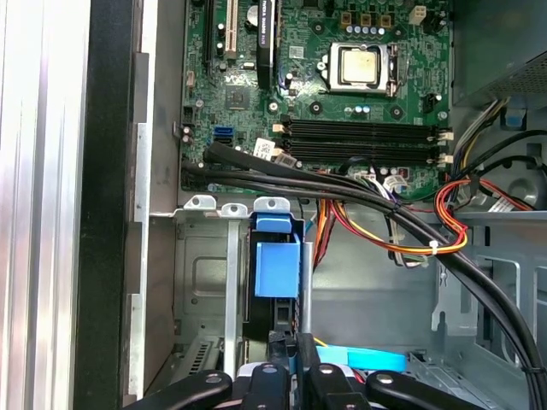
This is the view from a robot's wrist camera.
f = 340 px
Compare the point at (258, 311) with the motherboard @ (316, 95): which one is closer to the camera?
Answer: the point at (258, 311)
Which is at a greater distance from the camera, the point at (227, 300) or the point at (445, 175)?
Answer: the point at (445, 175)
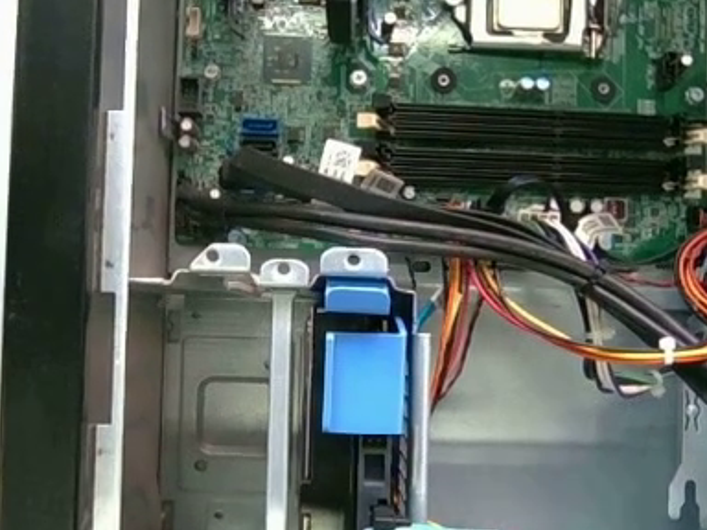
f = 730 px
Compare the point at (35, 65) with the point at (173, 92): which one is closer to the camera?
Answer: the point at (35, 65)
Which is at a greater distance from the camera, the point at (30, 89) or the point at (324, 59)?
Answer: the point at (324, 59)
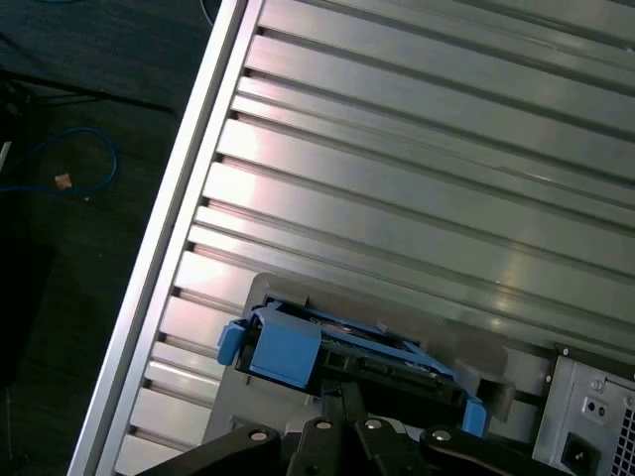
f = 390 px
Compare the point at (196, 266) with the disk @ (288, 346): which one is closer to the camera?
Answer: the disk @ (288, 346)
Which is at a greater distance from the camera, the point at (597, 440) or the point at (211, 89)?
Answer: the point at (211, 89)
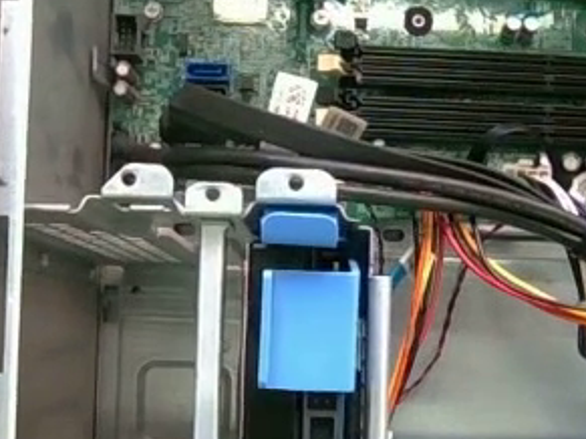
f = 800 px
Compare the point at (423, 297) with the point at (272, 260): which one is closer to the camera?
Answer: the point at (272, 260)
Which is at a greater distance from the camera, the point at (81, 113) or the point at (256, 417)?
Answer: the point at (81, 113)
